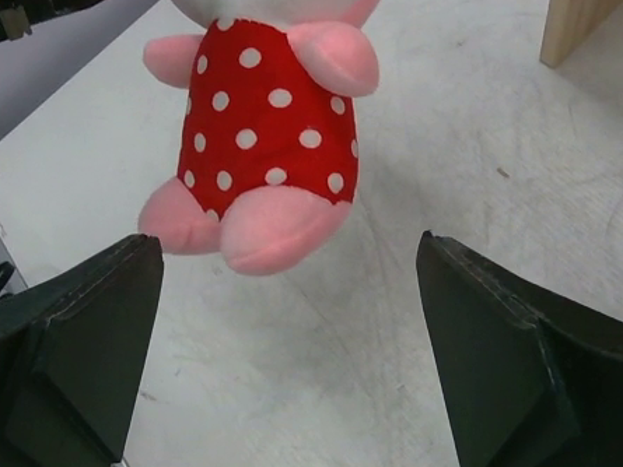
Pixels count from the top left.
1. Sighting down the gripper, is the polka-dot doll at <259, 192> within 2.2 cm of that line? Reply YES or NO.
NO
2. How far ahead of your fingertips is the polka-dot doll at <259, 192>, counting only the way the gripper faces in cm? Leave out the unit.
4.6
